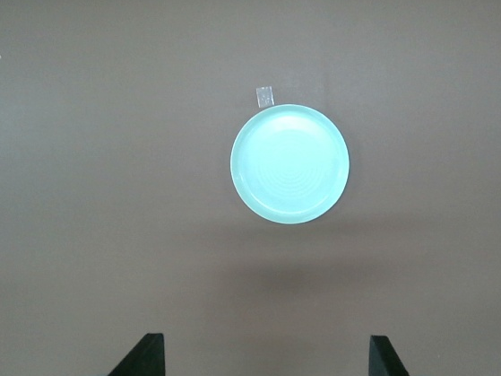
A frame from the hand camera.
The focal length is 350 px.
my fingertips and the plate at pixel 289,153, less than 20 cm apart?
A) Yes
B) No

B

